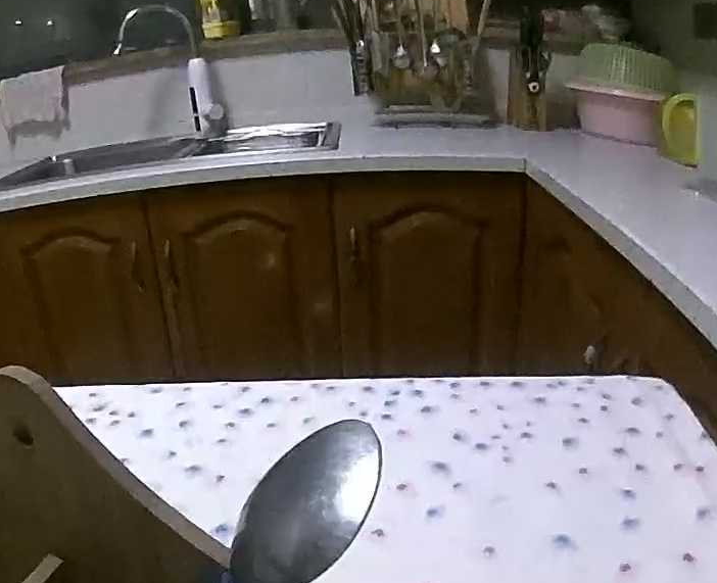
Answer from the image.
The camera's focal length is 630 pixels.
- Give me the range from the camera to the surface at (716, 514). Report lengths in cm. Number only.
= 31.9
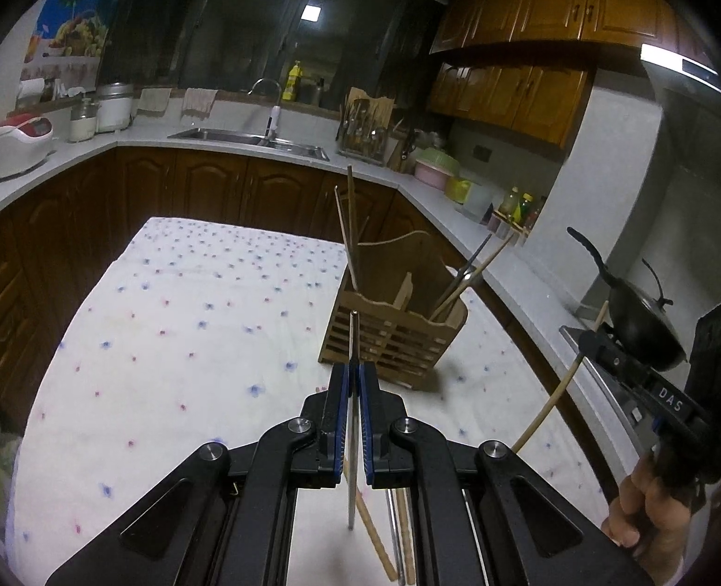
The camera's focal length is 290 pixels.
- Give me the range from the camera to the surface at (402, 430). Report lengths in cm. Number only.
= 7.1
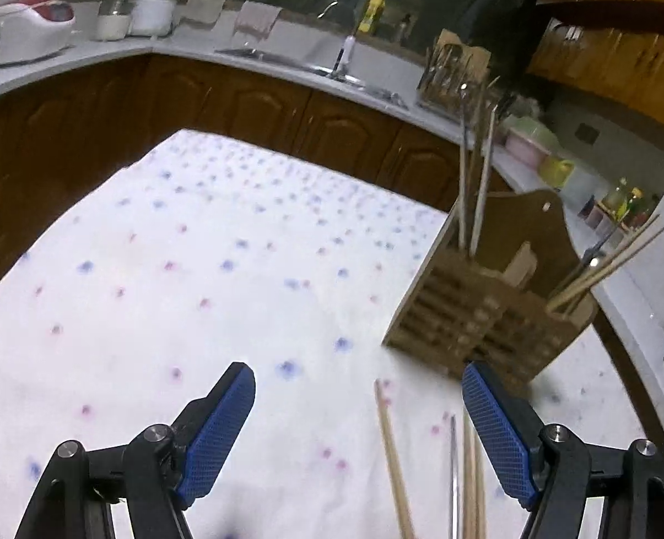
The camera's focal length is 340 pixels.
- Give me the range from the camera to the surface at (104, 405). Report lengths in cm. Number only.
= 17.1
